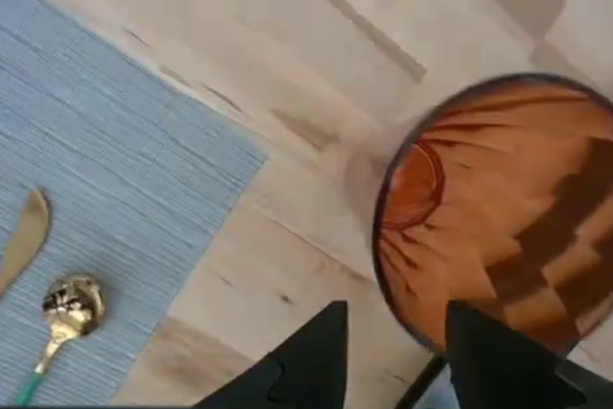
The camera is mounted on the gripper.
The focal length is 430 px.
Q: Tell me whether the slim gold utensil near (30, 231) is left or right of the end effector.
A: Left
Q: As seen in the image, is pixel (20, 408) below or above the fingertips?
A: Below
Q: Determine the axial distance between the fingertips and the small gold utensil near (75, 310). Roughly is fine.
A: 5 inches
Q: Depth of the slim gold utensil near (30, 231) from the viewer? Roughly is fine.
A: 10 inches
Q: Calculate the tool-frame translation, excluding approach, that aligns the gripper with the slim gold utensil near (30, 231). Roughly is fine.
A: 8 inches left; 1 inch down
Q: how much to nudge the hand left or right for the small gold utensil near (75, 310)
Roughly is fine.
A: 7 inches left
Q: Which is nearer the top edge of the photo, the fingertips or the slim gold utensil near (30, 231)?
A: The slim gold utensil near (30, 231)
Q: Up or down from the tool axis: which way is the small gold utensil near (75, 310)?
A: Down
